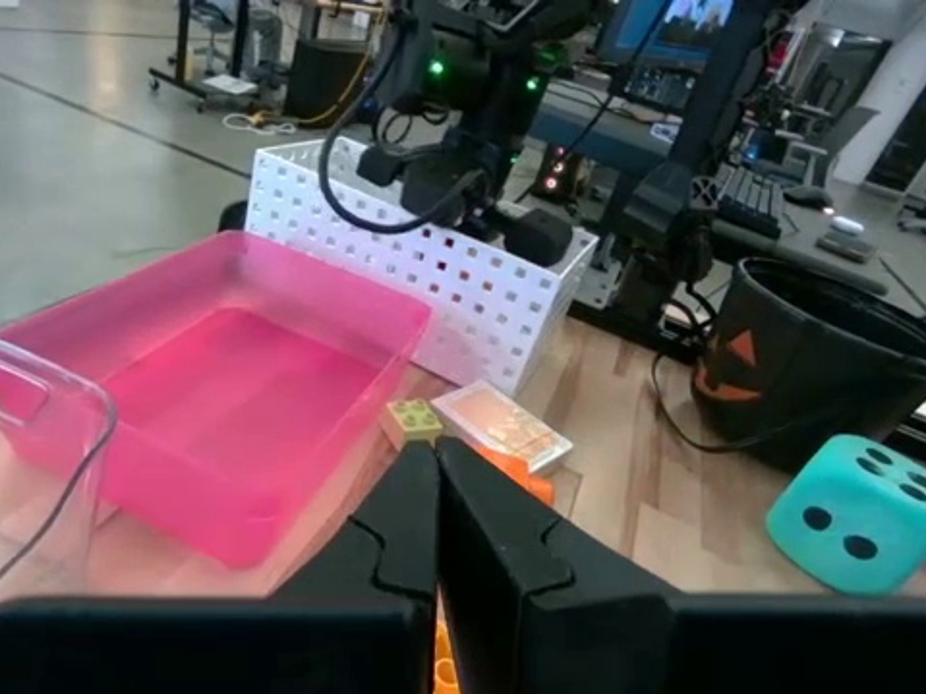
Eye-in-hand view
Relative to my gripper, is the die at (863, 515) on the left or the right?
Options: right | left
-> right
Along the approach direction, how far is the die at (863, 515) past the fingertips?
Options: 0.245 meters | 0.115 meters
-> 0.245 meters
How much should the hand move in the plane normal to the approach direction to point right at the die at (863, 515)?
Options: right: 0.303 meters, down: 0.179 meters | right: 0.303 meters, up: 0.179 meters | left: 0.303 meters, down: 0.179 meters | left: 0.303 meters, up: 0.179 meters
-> right: 0.303 meters, down: 0.179 meters
